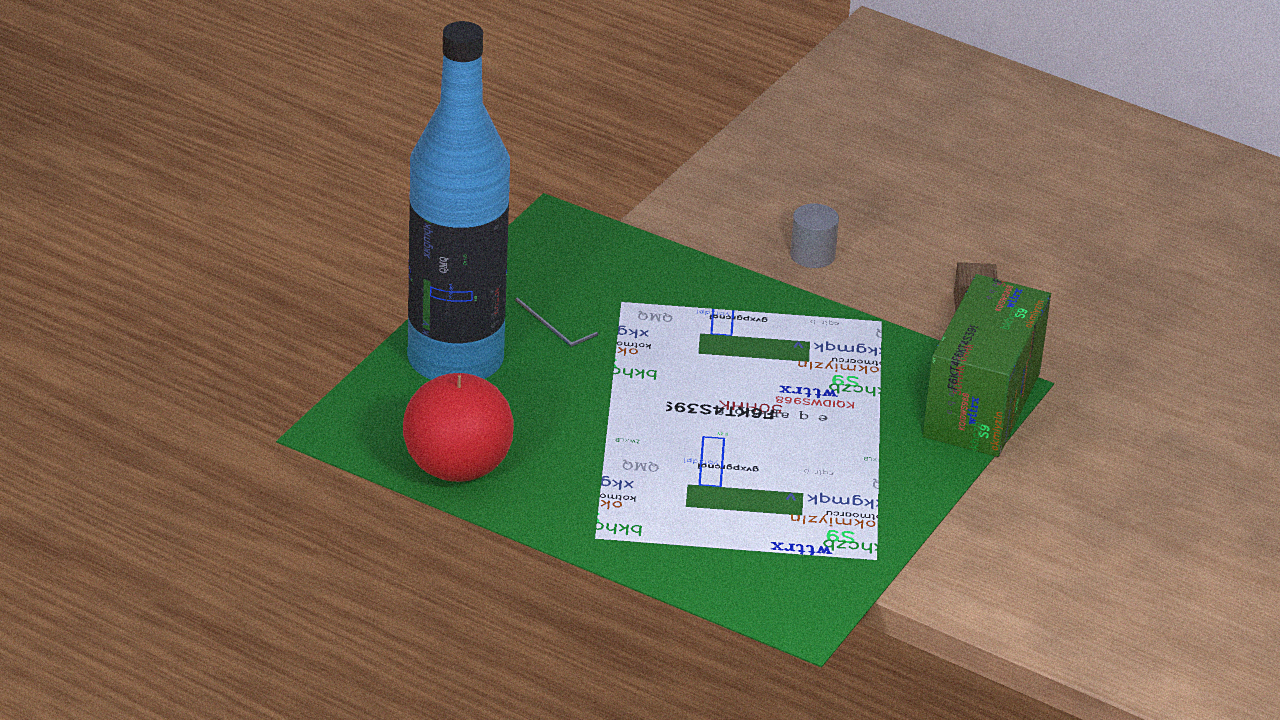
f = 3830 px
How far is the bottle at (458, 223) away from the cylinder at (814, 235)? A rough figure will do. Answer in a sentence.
It's about 36 cm.
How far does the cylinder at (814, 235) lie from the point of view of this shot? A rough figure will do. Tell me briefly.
312 cm from the camera.
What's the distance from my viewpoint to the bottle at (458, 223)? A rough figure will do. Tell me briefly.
Roughly 290 cm.
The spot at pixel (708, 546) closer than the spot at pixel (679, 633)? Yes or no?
yes
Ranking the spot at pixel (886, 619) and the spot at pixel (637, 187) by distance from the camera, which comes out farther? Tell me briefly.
Probably the spot at pixel (637, 187).
